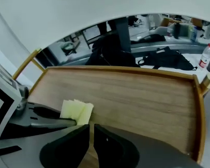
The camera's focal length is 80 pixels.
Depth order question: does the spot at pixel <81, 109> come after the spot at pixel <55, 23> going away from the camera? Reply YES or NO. NO.
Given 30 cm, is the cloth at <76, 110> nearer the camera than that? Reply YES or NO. YES.
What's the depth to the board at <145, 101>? About 15.5 cm.
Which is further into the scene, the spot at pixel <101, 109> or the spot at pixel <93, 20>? The spot at pixel <93, 20>.
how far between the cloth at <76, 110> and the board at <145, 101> About 14.5 cm.
